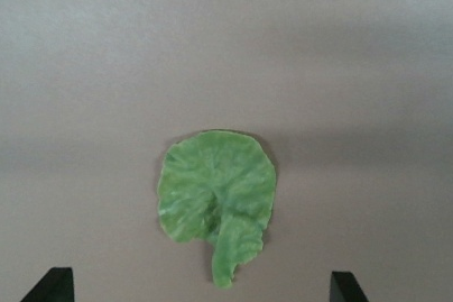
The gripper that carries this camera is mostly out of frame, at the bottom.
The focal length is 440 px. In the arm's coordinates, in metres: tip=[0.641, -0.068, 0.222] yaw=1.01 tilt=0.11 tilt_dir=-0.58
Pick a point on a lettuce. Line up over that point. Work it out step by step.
Lettuce: at (218, 180)
Where the gripper would land: (218, 149)
Gap right in the image: about -0.001 m
Gap up in the image: about -0.028 m
Image right, in the arm's axes = (cos(yaw), sin(yaw)) = (cos(1.01), sin(1.01)) = (0.532, 0.847)
Image up, in the arm's axes = (-sin(yaw), cos(yaw)) = (-0.847, 0.532)
Move = gap right * image right + gap up * image up = -0.001 * (0.532, 0.847) + (-0.028) * (-0.847, 0.532) = (0.023, -0.016) m
Goal = tip + move = (0.641, -0.068) + (0.023, -0.016) = (0.664, -0.084) m
Length of the move = sqrt(0.023^2 + (-0.016)^2) = 0.028 m
Lined up already (within 0.02 m)? 0.028 >= 0.02, so no
